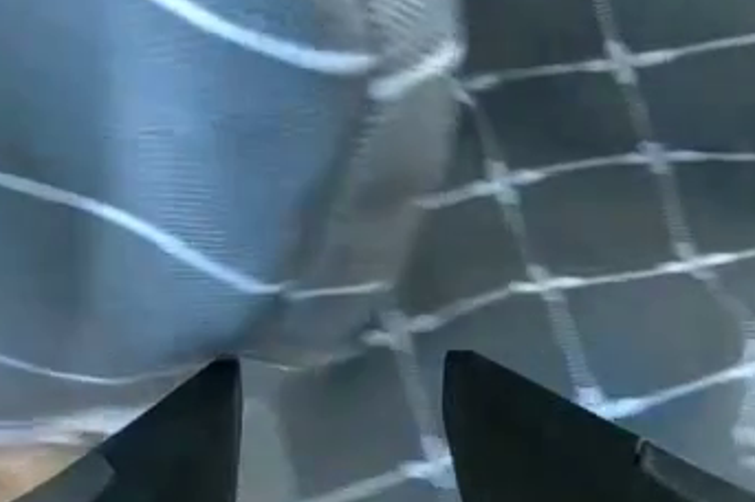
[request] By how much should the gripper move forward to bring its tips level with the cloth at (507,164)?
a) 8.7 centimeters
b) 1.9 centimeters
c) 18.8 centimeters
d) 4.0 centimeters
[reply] a
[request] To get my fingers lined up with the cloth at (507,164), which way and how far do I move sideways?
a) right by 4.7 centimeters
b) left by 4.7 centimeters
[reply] a
